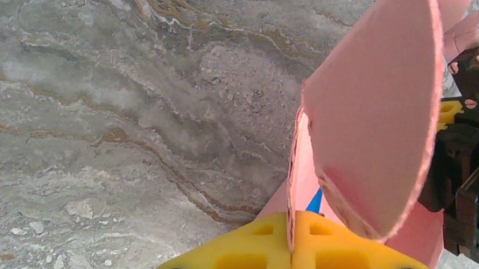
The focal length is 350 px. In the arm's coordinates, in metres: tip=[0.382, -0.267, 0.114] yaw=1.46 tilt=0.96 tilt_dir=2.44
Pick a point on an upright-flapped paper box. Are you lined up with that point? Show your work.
Upright-flapped paper box: at (376, 114)
Going straight down, the gripper lands at: (167, 225)
Error right in the picture ≈ -0.013 m (measured parallel to the ground, though from here the point appears right of the landing spot)
Error up in the picture ≈ 0.023 m
Picture right, in the arm's axes = (cos(yaw), sin(yaw)) = (cos(1.46), sin(1.46)) = (0.111, 0.994)
Picture up, in the arm's axes = (-sin(yaw), cos(yaw)) = (-0.994, 0.111)
Move = error right · picture right + error up · picture up = -0.013 · (0.111, 0.994) + 0.023 · (-0.994, 0.111) = (-0.024, -0.010) m
Target = tip + move = (0.382, -0.267) + (-0.024, -0.010) = (0.358, -0.277) m
Length of the move = √((-0.024)² + (-0.010)²) = 0.026 m
Lined up (within 0.02 m)? 0.026 ≥ 0.02, so no
